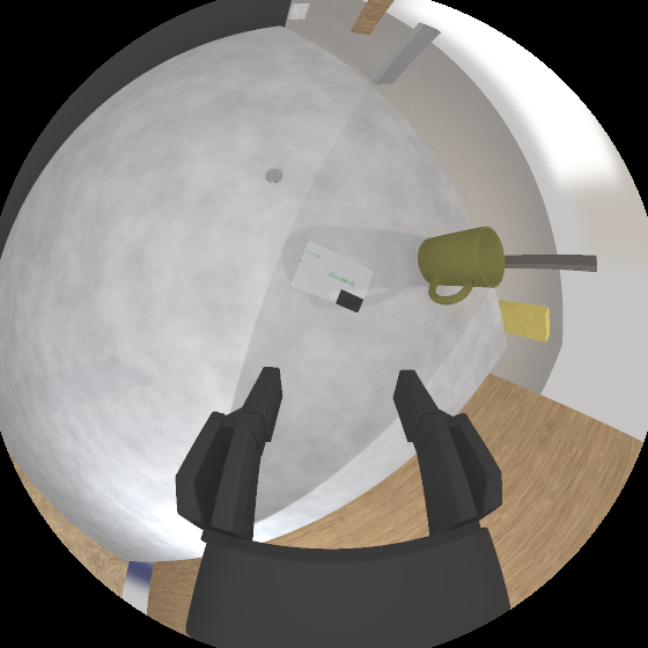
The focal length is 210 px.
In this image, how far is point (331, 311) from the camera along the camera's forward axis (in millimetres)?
241

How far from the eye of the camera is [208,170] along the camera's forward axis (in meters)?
0.175

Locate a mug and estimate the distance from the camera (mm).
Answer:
(462, 262), 189 mm

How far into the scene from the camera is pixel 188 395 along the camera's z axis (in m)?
0.211

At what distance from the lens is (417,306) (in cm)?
27.1

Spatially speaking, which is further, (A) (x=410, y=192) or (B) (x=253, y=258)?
(A) (x=410, y=192)

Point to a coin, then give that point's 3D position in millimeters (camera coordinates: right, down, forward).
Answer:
[273, 175], at (-57, -168, 195)

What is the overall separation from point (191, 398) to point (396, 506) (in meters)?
0.508

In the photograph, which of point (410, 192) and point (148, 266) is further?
point (410, 192)

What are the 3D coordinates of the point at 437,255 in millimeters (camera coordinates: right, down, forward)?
(138, -83, 222)

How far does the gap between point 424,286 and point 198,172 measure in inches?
12.80

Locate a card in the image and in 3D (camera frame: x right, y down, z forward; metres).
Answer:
(332, 277), at (0.010, -0.052, 0.234)

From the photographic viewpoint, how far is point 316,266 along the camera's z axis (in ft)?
0.745

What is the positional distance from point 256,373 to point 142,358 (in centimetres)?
14.8

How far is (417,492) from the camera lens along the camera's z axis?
1.191ft

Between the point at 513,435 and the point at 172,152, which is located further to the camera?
the point at 513,435

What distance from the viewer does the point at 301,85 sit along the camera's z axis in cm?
17.0

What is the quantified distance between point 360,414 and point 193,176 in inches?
14.76

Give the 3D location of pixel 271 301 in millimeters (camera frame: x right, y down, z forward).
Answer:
(-56, -24, 221)

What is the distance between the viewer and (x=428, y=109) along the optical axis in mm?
1051
